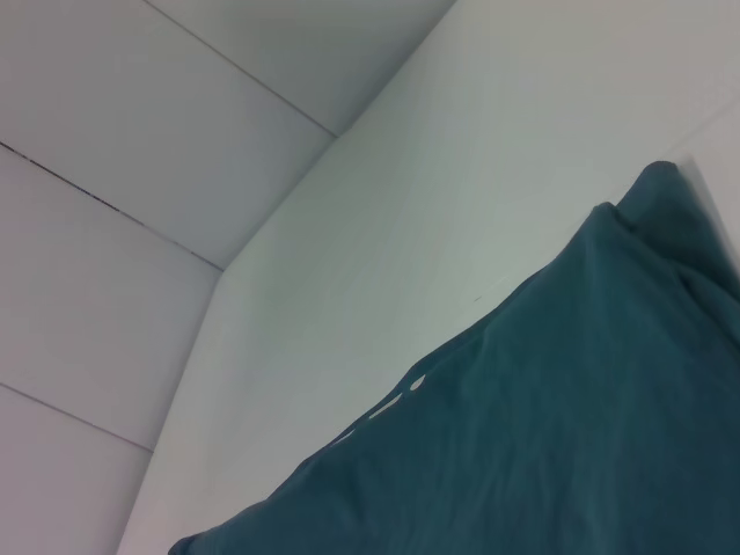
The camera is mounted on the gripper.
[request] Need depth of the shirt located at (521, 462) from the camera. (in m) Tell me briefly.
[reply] Relative to the camera, the shirt located at (521, 462) sits at a depth of 0.353m.
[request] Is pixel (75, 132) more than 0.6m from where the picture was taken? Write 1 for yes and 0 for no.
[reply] 1
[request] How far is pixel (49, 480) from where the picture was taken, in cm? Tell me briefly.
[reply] The z-distance from the camera to pixel (49, 480) is 96.7cm.
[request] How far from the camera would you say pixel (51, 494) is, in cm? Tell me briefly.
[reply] Relative to the camera, pixel (51, 494) sits at a depth of 95.9cm.
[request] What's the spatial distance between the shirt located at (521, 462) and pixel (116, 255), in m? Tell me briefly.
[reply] Going straight from the shirt located at (521, 462) to pixel (116, 255) covers 0.999m.
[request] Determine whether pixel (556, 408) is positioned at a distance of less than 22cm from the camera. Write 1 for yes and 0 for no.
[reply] 0
